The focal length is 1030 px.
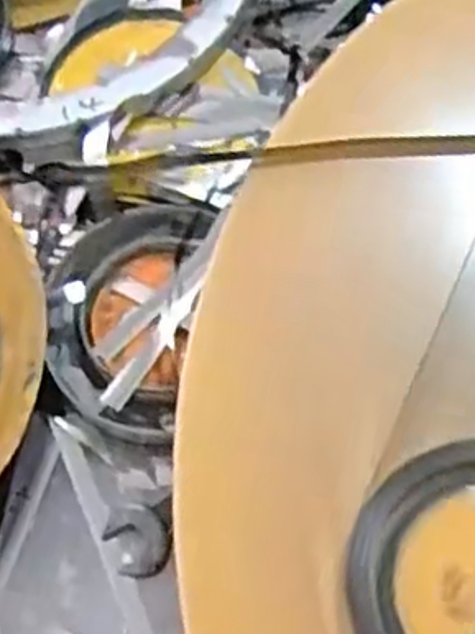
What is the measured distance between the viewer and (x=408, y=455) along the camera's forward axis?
531mm

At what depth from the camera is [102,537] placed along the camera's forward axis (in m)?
0.57

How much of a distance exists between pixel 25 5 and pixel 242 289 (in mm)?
286

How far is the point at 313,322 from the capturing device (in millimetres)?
570

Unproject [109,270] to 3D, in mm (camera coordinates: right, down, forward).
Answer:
(-78, -28, 619)

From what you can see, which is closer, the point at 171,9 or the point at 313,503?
the point at 313,503

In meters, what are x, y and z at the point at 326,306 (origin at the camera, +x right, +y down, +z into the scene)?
(0.049, -0.006, 0.574)

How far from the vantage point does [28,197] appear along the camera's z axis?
0.65 meters

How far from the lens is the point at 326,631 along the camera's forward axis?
49.4 centimetres

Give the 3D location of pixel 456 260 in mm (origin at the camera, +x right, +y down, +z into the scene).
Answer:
(121, -32, 579)

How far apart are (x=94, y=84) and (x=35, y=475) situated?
0.26 m

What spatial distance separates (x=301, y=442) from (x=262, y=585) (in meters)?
0.08

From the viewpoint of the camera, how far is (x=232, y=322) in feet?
1.86

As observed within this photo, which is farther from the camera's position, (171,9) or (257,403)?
(171,9)

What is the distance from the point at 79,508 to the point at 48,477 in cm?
2.6

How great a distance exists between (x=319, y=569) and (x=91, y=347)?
19.3 centimetres

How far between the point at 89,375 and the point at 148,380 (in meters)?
0.04

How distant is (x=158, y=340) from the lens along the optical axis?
0.59m

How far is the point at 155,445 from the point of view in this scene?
1.935 ft

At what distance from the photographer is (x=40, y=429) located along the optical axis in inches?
23.29
